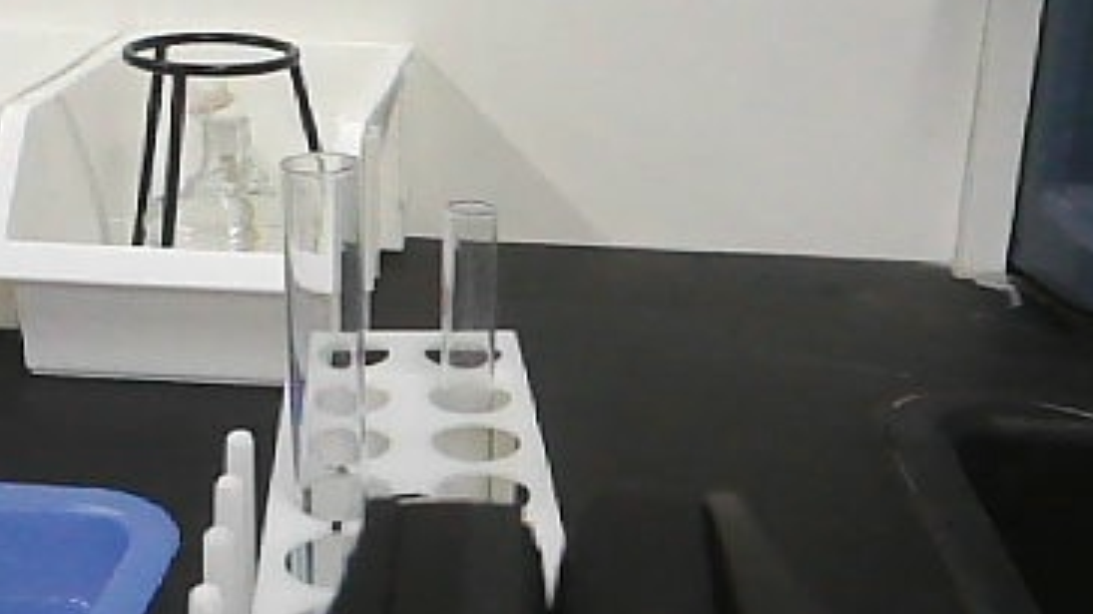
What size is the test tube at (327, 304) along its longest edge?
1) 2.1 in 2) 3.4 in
2
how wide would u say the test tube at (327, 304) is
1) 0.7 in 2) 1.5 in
1
